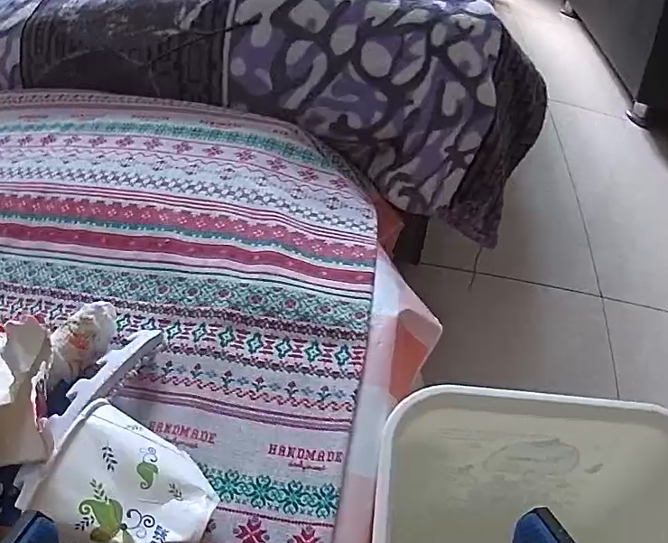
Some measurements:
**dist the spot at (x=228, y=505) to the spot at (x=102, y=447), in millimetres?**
75 millimetres.

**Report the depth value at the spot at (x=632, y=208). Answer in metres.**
0.91 metres.

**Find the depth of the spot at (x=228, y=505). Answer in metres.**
0.27 metres.

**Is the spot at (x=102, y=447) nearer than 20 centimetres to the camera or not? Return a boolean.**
False

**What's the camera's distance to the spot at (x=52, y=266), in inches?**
15 inches.

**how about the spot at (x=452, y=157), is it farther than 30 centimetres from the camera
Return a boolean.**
True

